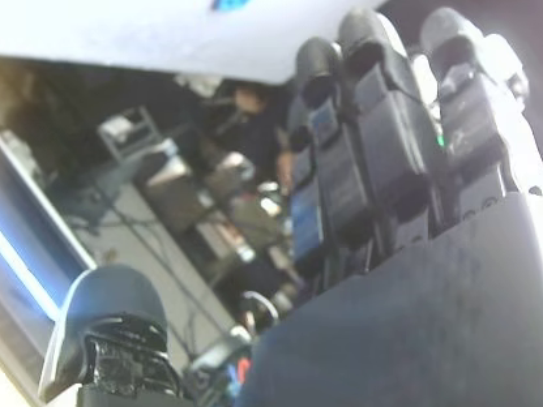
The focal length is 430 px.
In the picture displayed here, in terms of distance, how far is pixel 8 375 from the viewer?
448mm

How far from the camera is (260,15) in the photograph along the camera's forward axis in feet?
1.699

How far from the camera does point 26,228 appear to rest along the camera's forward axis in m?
0.530

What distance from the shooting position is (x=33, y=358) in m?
0.467

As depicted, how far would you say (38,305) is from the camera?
492mm

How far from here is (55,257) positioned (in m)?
0.541

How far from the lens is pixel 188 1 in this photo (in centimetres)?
41.9

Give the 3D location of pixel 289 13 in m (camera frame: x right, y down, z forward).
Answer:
(0.023, -0.245, 0.560)

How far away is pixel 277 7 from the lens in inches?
20.69

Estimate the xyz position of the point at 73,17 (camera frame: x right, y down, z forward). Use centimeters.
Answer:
(-14.6, -14.0, 35.4)

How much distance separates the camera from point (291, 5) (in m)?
0.545

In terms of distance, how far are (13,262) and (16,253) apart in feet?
0.042

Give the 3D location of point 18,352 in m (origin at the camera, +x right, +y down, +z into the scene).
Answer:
(-0.241, 0.145, 0.460)
